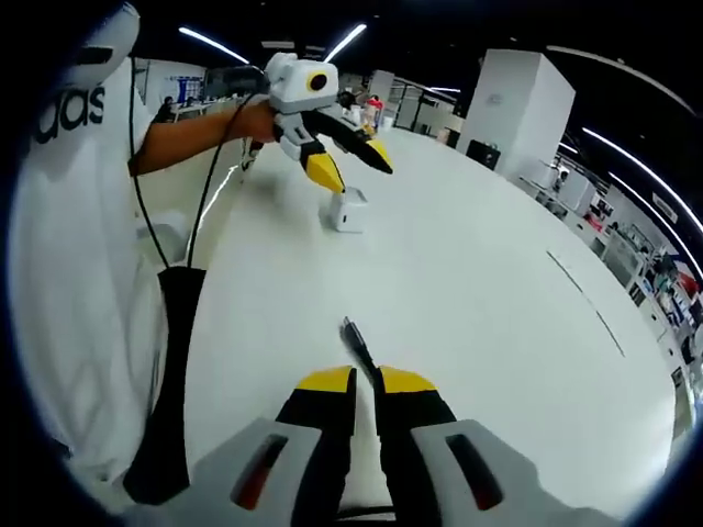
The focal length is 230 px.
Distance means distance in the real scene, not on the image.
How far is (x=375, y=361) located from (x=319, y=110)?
0.288 metres

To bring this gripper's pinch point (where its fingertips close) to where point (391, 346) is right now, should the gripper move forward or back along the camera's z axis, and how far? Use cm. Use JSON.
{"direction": "forward", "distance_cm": 3.4}

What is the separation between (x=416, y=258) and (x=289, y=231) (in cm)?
14.4

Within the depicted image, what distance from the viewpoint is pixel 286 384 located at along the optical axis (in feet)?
0.400

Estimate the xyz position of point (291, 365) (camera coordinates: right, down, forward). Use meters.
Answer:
(-0.047, 0.062, 0.133)

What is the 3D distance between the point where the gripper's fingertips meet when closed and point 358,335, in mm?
31

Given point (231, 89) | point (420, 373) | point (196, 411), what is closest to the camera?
point (196, 411)

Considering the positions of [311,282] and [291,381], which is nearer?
[291,381]

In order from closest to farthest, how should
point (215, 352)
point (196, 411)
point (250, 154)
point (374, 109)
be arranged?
point (196, 411) < point (215, 352) < point (374, 109) < point (250, 154)

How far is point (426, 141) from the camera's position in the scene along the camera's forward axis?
1359mm

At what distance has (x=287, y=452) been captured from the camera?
0.045m

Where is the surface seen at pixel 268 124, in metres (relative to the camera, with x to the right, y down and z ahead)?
(-0.125, -0.185, 0.239)

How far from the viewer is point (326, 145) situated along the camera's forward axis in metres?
0.605

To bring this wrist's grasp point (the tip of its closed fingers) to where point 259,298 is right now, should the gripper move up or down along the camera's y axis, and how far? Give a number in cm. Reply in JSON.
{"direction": "up", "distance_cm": 3.1}

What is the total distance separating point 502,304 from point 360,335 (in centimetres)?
17.2

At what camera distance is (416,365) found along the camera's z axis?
0.153 meters

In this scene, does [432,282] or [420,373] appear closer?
[420,373]

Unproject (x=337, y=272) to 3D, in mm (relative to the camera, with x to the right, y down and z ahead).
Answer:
(-24, 5, 208)

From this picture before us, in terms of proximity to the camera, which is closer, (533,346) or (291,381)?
(291,381)

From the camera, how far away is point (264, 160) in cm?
41.4

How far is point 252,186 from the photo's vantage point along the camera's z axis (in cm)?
31.1

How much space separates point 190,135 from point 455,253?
41.5 centimetres

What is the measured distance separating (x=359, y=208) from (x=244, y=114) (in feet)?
0.708

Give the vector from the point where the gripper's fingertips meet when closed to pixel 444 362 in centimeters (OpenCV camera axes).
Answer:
(4.9, 1.7, 3.0)

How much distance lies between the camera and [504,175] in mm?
2395

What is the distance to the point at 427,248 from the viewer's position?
10.80 inches

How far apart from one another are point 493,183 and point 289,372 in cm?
96.9
